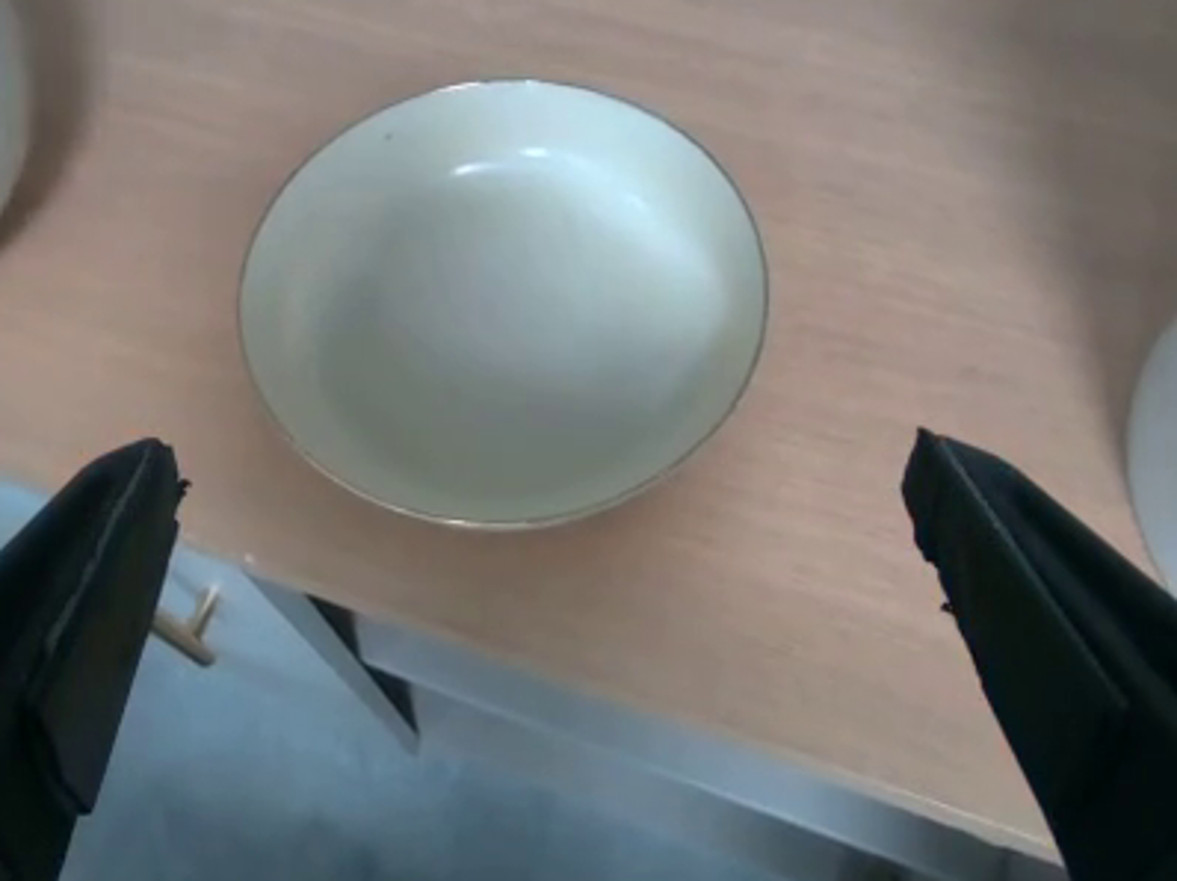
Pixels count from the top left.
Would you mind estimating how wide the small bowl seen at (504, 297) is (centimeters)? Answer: approx. 14.8 cm
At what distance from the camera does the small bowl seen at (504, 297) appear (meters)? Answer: approx. 0.298 m
